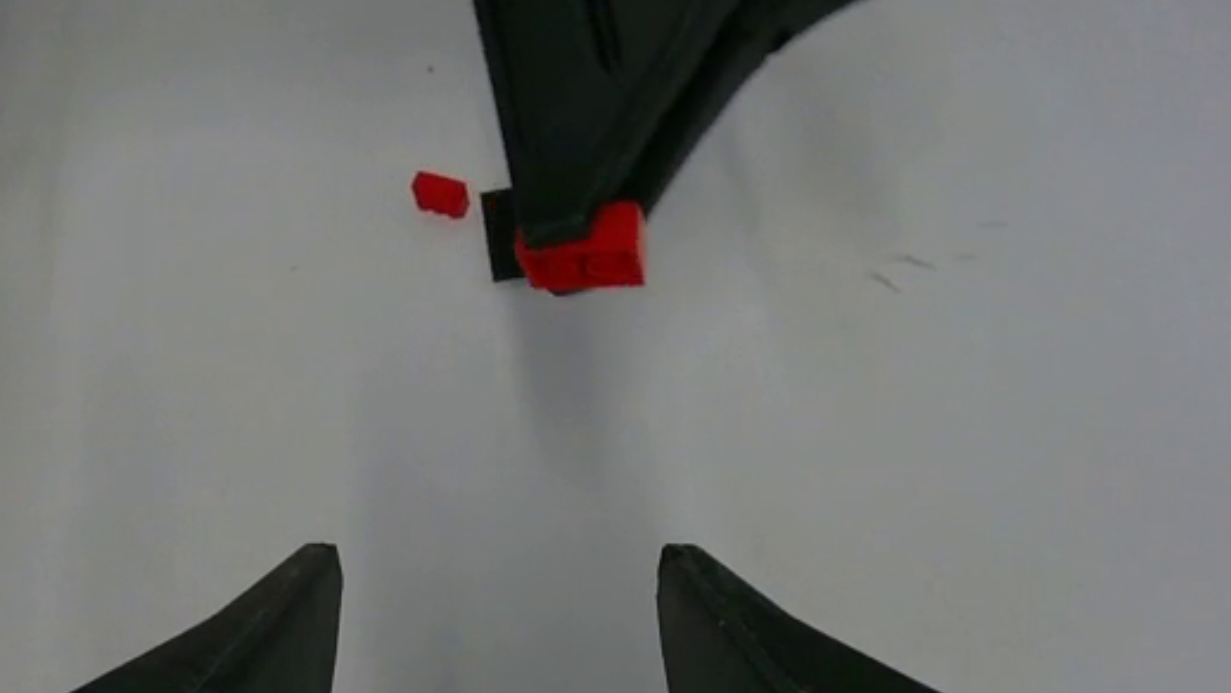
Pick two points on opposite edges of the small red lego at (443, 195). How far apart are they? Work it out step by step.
True span ≈ 2.6 cm
Endpoints: (413, 188), (468, 202)
Apparent span = √((468 − 413)² + (202 − 188)²) = 57 px
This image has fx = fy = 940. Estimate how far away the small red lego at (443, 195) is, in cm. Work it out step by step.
Distance = focal length × true span / apparent span = 940 × 2.6 / 57 = 42.9 cm
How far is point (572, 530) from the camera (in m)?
0.364
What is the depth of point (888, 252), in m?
0.402
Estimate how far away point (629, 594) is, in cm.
35.2
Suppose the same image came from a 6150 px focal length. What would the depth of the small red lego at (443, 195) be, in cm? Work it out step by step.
Distance = focal length × true span / apparent span = 6150 × 2.6 / 57 = 280.5 cm
